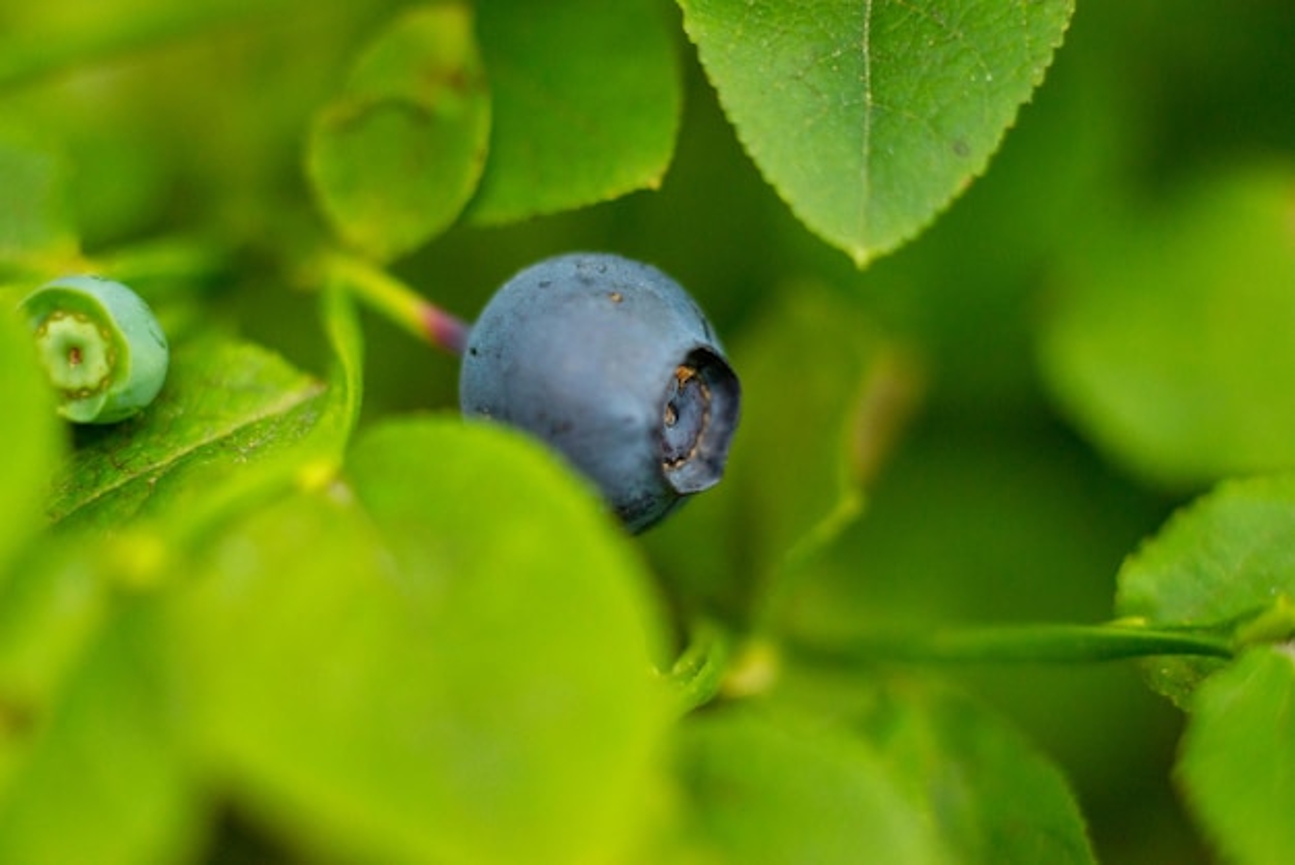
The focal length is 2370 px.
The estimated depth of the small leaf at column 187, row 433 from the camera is 7.0 cm.
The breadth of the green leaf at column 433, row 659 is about 1.2 cm.
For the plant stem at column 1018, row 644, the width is 0.1 cm.
